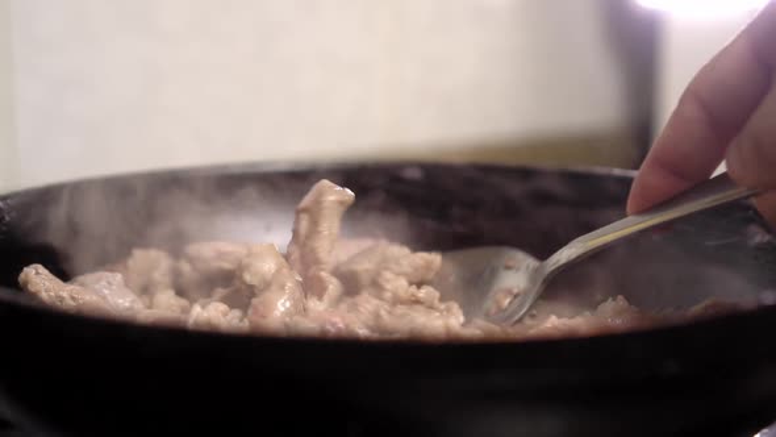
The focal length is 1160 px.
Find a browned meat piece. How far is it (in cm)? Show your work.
Position in the image: (82, 292)
Endpoints: (19, 281), (141, 304)
Span in pixels = sqrt((141 - 19)^2 + (304 - 281)^2) = 124 px
Physical span ≈ 4.0 cm
Distance from the camera = focal length * physical span / span in pixels = 1160 * 4.0 / 124 = 37.4 cm
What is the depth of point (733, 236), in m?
0.422
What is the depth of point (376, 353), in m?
0.261
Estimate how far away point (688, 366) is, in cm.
27.1
